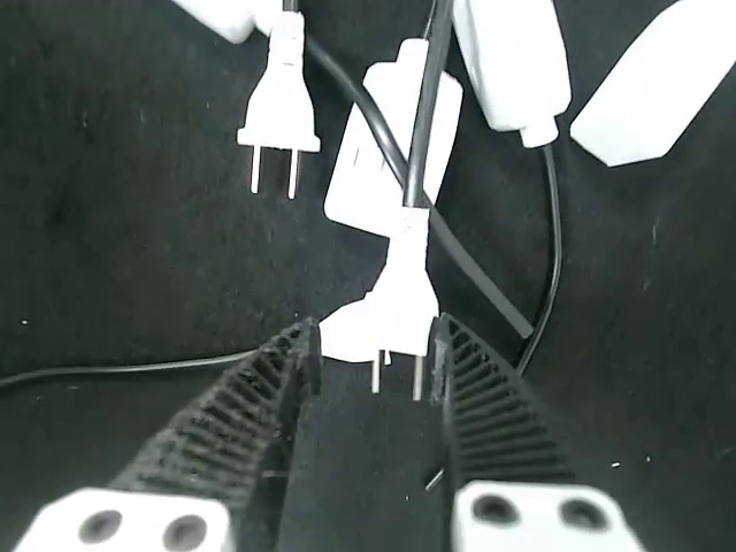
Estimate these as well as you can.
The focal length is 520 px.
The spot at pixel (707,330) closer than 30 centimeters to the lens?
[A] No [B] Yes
B
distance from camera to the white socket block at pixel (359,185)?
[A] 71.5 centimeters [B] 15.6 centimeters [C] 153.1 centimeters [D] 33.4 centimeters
B
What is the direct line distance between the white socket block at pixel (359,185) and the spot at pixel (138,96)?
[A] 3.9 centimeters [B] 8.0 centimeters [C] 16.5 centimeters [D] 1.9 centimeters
B
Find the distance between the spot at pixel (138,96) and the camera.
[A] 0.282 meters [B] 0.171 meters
B
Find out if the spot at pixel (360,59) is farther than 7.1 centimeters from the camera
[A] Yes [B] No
A
